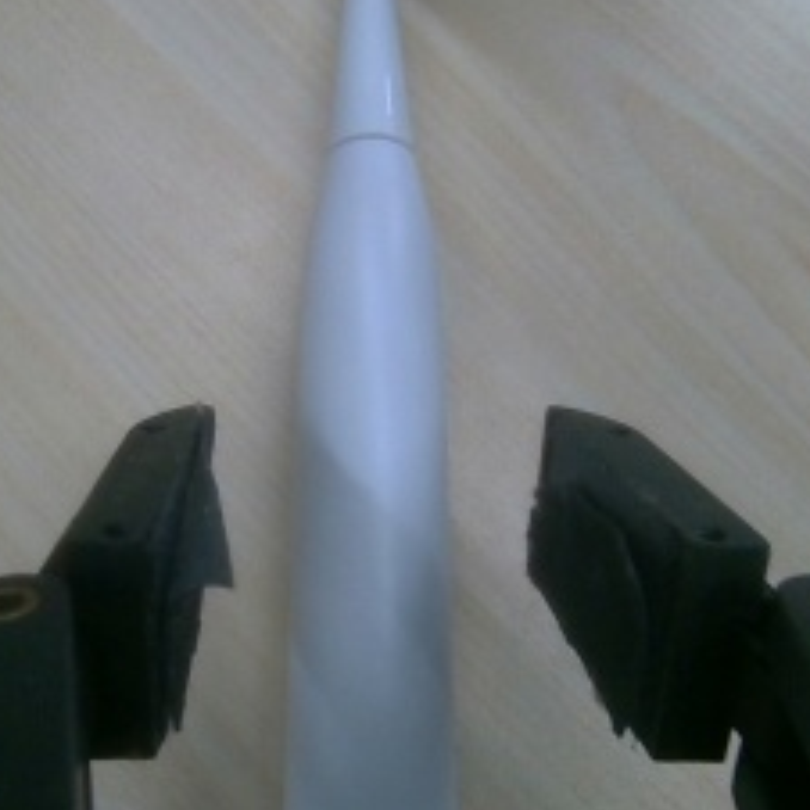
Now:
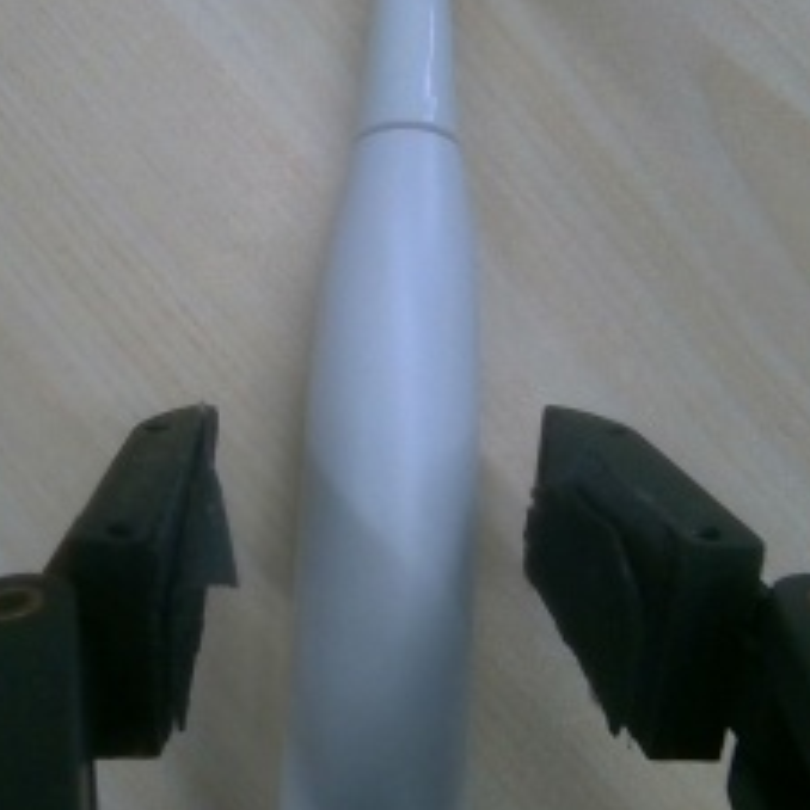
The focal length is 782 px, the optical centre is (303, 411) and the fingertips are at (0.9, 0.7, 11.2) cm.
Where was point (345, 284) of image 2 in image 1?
[324, 275]
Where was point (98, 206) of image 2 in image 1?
[111, 221]
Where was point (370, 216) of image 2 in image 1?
[342, 215]
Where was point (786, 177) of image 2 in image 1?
[698, 180]
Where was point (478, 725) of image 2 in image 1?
[463, 728]
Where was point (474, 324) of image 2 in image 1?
[437, 312]
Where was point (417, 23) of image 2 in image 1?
[376, 48]
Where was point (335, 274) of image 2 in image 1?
[317, 271]
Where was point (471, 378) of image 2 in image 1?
[437, 362]
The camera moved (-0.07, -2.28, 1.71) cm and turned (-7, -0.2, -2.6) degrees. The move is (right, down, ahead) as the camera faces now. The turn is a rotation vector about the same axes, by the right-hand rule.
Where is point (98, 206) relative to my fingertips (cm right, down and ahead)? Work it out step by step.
In image 1: (111, 221)
Lens distortion: small
With the camera's turn undone = (111, 221) rotated by (7, 0.2, 2.6) degrees = (118, 107)
Disparity in y = 107 - 206 = -99 px
Pixels from centre = 107 - 411 = -304 px
Depth = (focal length × move down - pixels from centre × move ahead) / disparity = (782 × (-2.28) - (-304) × 1.71) / (-99) = (-1782.96 - (-519.84)) / (-99) = -1263.12 / (-99) = 12.8 cm
Right of the camera = (x - centre x) × depth / focal length = (98 - 303) × 12.8 / 782 = -3.4 cm
Down from the camera = (y - centre y) × depth / focal length = (206 - 411) × 12.8 / 782 = -3.4 cm
Offset = (right, down, depth) - fingertips = (-3.4, -3.4, 12.8) - (0.9, 0.7, 11.2) = (-4.3, -4.1, 1.6) cm
Between the fingers? no
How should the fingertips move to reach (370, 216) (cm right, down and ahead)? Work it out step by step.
In image 1: (342, 215)
Lens distortion: small
With the camera's turn undone = (342, 215) rotated by (7, 0.2, 2.6) degrees = (358, 112)
Disparity in y = 112 - 216 = -104 px
Pixels from centre = 112 - 411 = -299 px
Depth = (focal length × move down - pixels from centre × move ahead) / disparity = (782 × (-2.28) - (-299) × 1.71) / (-104) = (-1782.96 - (-511.29)) / (-104) = -1271.67 / (-104) = 12.2 cm
Right of the camera = (x - centre x) × depth / focal length = (370 - 303) × 12.2 / 782 = 1.0 cm
Down from the camera = (y - centre y) × depth / focal length = (216 - 411) × 12.2 / 782 = -3.0 cm
Offset = (right, down, depth) - fingertips = (1.0, -3.0, 12.2) - (0.9, 0.7, 11.2) = (0.1, -3.7, 1.0) cm
Between the fingers? no
